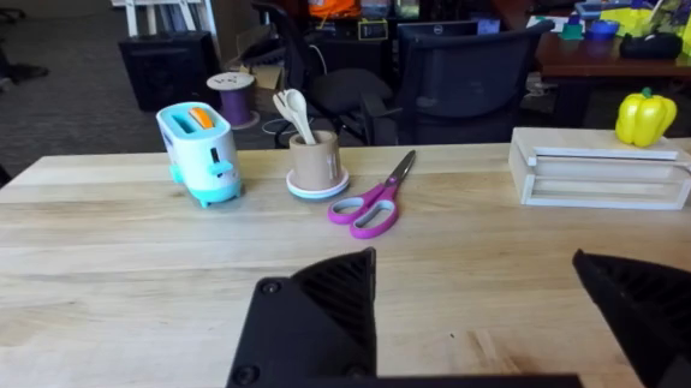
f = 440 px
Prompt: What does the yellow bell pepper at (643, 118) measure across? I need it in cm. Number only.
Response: 6

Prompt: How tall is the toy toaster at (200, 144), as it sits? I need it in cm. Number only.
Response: 9

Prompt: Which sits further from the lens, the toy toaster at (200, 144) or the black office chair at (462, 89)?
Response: black office chair

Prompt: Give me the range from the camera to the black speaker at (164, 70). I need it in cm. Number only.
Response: 306

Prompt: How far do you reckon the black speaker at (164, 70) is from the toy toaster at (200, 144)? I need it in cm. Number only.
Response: 308

